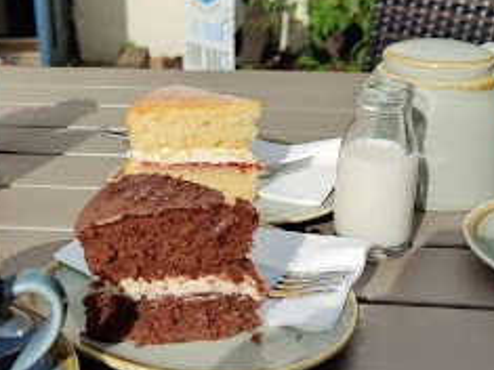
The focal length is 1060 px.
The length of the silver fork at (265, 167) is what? 16.3 cm
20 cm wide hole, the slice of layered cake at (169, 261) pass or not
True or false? true
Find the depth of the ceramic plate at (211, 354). 57.3 cm
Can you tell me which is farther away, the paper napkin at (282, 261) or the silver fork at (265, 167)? the silver fork
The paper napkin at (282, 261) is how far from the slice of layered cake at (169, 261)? 9.1 cm
